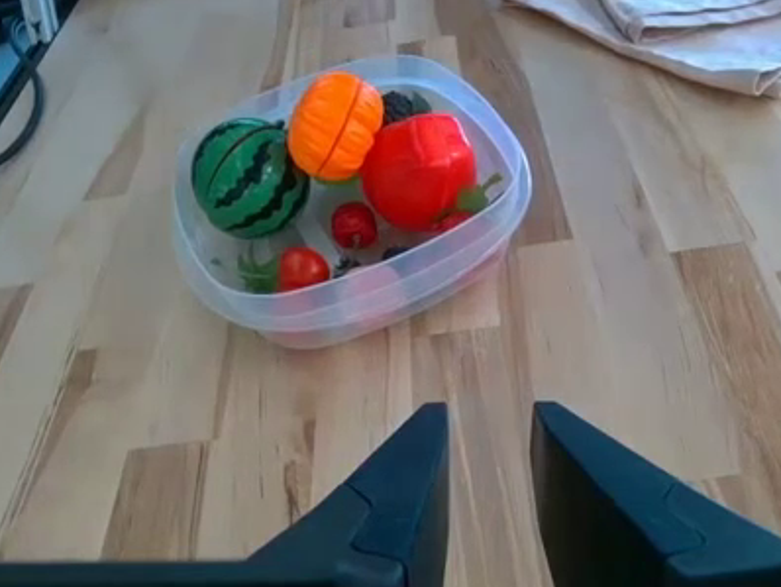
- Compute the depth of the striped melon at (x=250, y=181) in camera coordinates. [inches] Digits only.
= 11.8
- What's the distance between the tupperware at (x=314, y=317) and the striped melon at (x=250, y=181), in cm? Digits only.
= 8.2
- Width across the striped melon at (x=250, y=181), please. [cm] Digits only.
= 4.8
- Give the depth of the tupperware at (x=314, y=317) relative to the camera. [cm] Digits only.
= 26.6
